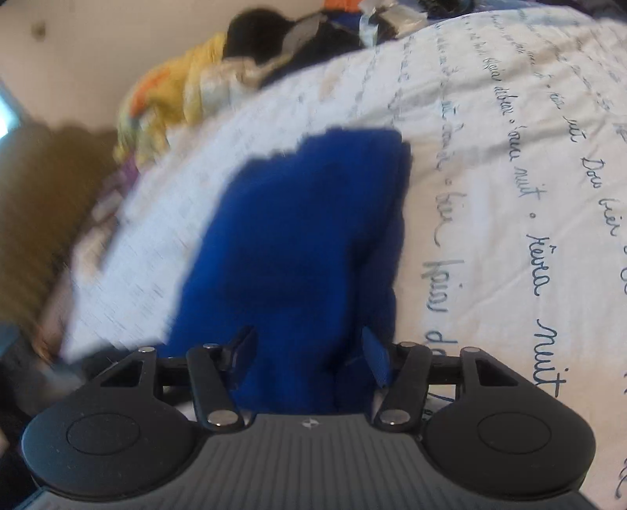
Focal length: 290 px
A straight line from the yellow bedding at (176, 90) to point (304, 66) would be 19 in long.
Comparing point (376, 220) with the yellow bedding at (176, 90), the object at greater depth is the yellow bedding at (176, 90).
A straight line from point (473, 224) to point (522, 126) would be 5 in long.
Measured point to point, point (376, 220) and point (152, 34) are 93 in apart.
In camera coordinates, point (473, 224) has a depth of 7 in.
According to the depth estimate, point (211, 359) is 3 in from the camera.
